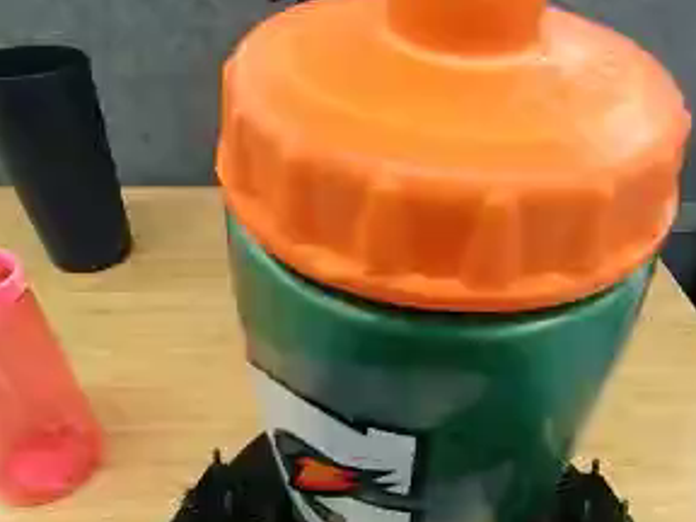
Input: Is the black cup narrow enough for fingers limited to a 10 cm opening?
Output: yes
Input: Tell me: right or left, which way does the black cup have to move to be centred across the width of the photo?
Output: right
